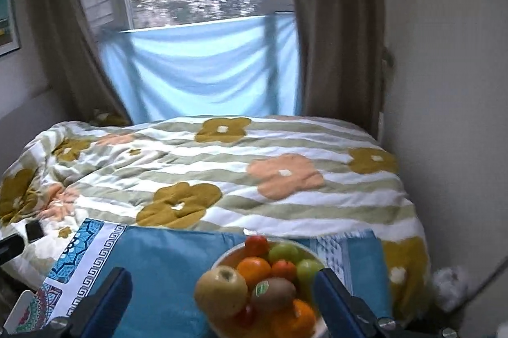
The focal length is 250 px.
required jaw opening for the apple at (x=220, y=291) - 0.07 meters
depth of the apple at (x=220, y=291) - 0.30 meters
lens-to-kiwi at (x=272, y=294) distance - 0.30 meters
